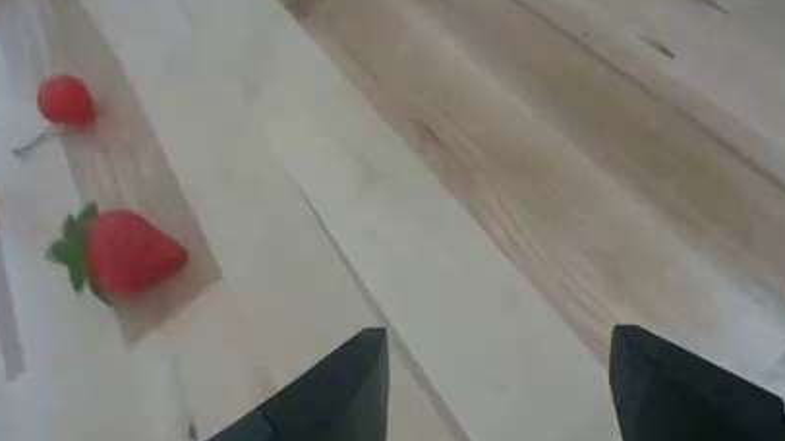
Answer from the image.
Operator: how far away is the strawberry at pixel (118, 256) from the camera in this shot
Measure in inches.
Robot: It's roughly 9 inches from the lens.
